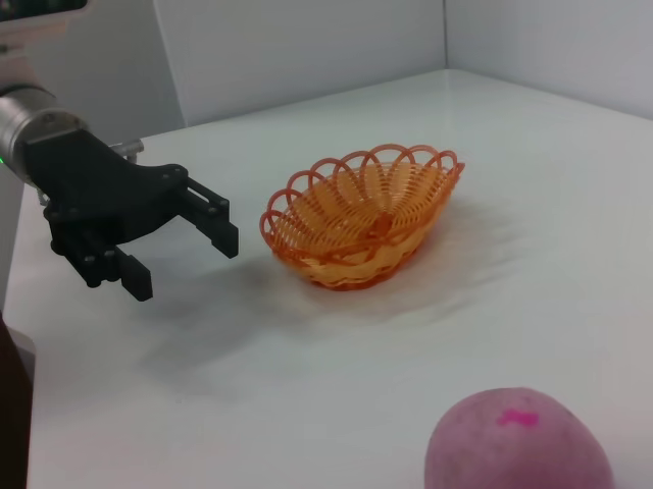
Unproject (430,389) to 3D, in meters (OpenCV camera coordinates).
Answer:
(0.045, 0.067, 0.289)

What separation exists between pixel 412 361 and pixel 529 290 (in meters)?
0.089

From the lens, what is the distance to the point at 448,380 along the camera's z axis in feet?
0.960

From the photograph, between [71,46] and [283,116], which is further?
[71,46]

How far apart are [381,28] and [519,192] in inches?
18.44

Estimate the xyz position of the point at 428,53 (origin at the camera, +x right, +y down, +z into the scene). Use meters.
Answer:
(0.136, -0.278, 0.895)

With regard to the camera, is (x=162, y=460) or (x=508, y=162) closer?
(x=162, y=460)

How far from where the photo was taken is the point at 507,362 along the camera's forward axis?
0.299m

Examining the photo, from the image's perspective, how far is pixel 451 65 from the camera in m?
0.904

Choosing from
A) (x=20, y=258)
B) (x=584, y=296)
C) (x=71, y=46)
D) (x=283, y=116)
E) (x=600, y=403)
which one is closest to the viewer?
(x=600, y=403)

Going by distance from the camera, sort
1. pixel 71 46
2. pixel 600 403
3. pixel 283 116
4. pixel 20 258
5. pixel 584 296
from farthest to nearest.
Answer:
1. pixel 71 46
2. pixel 283 116
3. pixel 20 258
4. pixel 584 296
5. pixel 600 403

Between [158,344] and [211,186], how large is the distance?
10.15 inches

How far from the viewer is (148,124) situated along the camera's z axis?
1078 millimetres

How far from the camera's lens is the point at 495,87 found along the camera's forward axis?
2.531 feet

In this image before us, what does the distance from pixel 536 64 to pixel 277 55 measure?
32.9cm

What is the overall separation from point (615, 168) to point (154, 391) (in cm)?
38.2

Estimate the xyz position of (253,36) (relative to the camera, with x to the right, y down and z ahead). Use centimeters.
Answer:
(-10.4, -27.3, 80.7)

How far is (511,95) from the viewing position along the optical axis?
28.59 inches

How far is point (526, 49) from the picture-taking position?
2.423 ft

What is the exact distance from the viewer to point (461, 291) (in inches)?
14.17

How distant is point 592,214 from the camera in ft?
1.394

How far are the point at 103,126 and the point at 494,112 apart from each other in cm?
71.2

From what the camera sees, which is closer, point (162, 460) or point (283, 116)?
point (162, 460)
